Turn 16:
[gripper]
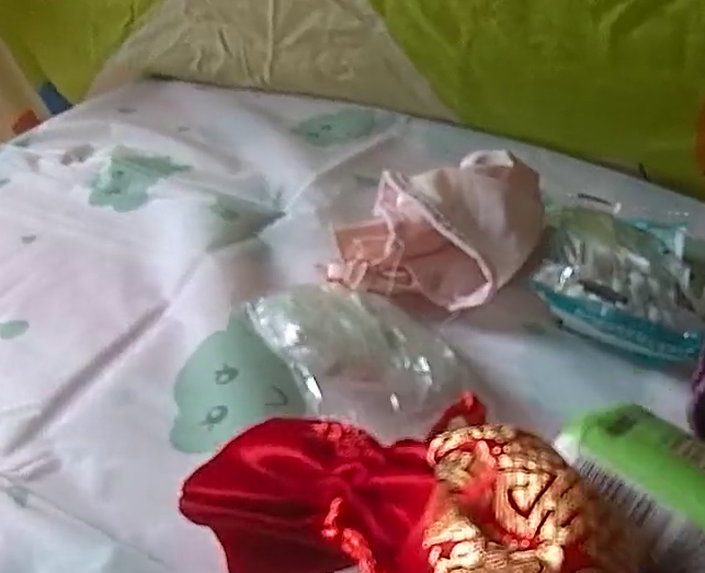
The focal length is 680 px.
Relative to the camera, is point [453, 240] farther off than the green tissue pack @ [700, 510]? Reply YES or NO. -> YES
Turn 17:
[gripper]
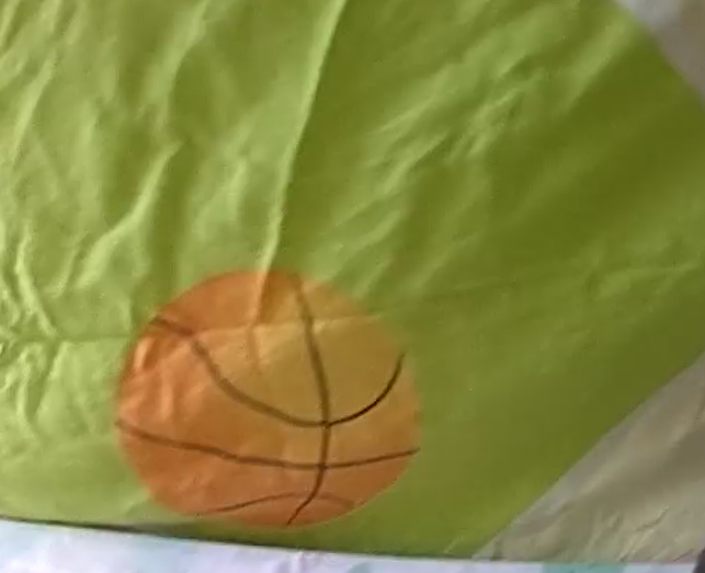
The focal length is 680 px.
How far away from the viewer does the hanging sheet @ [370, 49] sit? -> about 24.2 cm
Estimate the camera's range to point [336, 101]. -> about 24.9 cm
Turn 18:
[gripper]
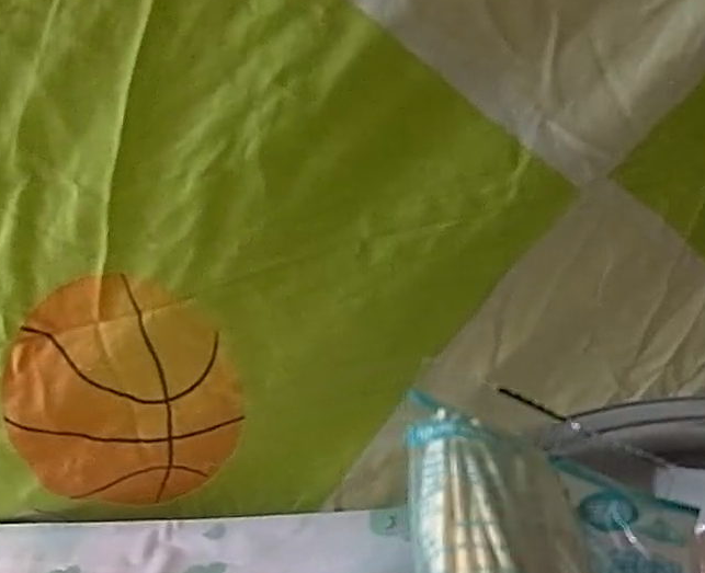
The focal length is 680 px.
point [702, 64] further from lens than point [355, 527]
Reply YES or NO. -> NO
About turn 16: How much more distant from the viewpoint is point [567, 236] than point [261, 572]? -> about 12.4 cm
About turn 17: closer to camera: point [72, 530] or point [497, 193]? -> point [497, 193]
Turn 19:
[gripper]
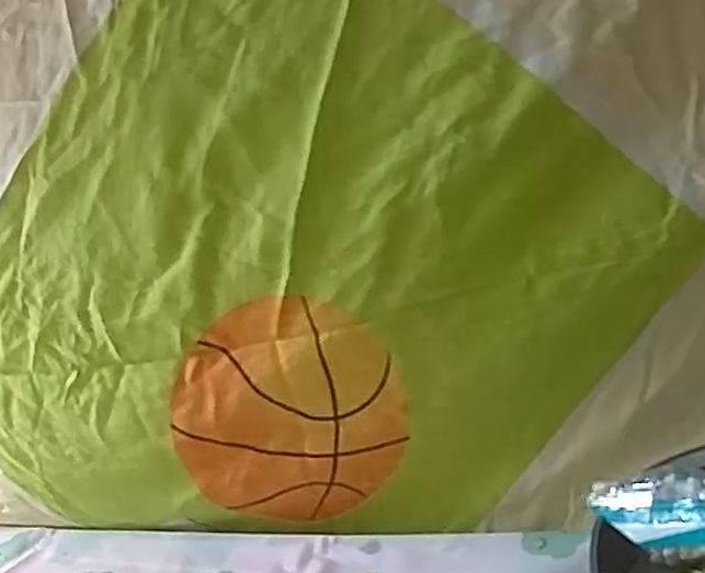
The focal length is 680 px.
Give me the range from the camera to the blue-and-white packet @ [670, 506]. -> about 20.7 cm
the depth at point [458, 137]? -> about 32.3 cm
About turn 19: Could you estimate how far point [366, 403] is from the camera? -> about 36.7 cm
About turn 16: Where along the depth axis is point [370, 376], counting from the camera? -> about 19.0 cm
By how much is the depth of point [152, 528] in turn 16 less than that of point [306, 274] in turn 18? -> 15.9 cm
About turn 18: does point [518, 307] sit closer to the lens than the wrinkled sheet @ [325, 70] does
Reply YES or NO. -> NO
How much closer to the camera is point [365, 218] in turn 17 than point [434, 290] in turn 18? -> 6.4 cm
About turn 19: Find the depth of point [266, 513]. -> about 40.8 cm
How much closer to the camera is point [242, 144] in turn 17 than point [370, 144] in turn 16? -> 11.6 cm
